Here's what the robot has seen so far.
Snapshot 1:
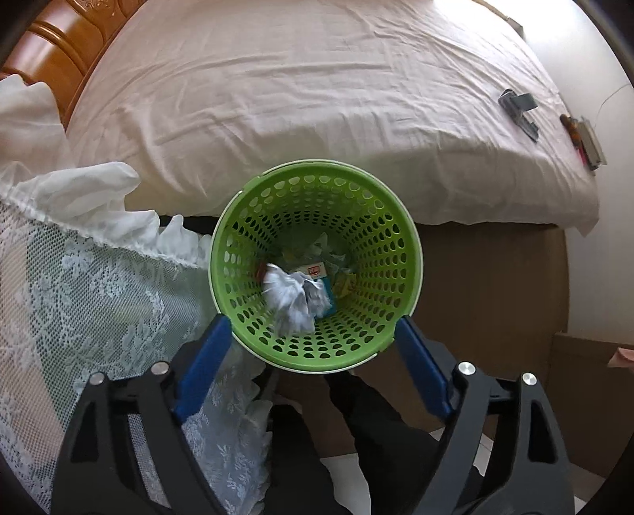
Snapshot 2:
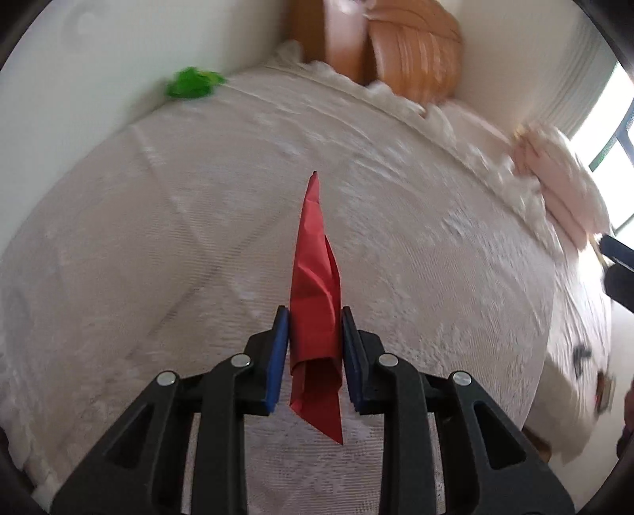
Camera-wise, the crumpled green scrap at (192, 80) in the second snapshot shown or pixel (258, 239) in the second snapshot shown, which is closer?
Comparing the crumpled green scrap at (192, 80) in the second snapshot shown with pixel (258, 239) in the second snapshot shown, the nearer to the camera is pixel (258, 239) in the second snapshot shown.

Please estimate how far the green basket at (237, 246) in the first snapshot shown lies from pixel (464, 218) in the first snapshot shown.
A straight line from the green basket at (237, 246) in the first snapshot shown to pixel (464, 218) in the first snapshot shown would be 50.5 cm long.

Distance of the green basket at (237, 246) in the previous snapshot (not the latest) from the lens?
The green basket at (237, 246) in the previous snapshot (not the latest) sits 34.0 cm from the camera.

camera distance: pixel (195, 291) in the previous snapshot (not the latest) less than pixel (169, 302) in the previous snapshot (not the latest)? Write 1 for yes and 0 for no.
0

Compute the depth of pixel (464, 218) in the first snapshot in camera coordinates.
Measured from the camera, pixel (464, 218) in the first snapshot is 49.8 cm away.

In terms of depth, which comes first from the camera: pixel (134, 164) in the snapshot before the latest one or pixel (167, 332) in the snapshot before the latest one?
Out of pixel (134, 164) in the snapshot before the latest one and pixel (167, 332) in the snapshot before the latest one, closest to the camera is pixel (167, 332) in the snapshot before the latest one.

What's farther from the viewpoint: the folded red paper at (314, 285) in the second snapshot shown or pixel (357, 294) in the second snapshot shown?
From the camera's viewpoint, the farther of the folded red paper at (314, 285) in the second snapshot shown and pixel (357, 294) in the second snapshot shown is pixel (357, 294) in the second snapshot shown.

